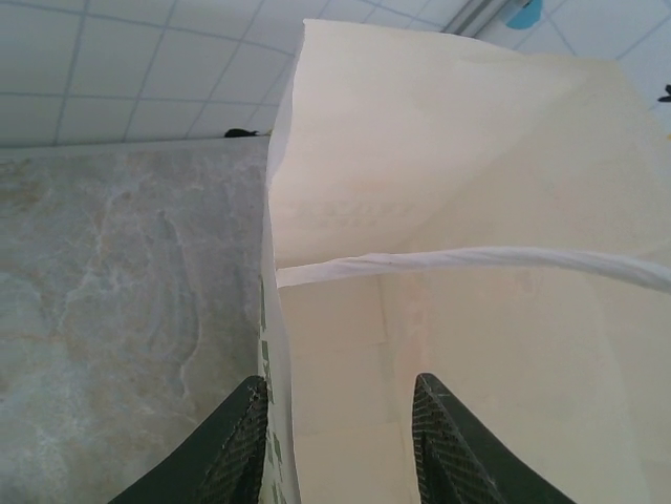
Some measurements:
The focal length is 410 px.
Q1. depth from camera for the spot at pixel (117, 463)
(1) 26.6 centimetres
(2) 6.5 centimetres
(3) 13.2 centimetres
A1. 1

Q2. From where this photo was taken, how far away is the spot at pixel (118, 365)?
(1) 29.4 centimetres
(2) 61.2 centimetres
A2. 1

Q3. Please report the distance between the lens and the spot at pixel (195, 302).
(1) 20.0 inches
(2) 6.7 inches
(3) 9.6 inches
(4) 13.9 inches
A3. 4

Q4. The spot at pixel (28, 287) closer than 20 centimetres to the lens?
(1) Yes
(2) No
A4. 2

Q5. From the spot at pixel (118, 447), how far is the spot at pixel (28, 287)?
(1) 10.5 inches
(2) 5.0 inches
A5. 2

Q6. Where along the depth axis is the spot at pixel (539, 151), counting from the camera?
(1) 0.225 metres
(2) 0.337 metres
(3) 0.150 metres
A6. 1

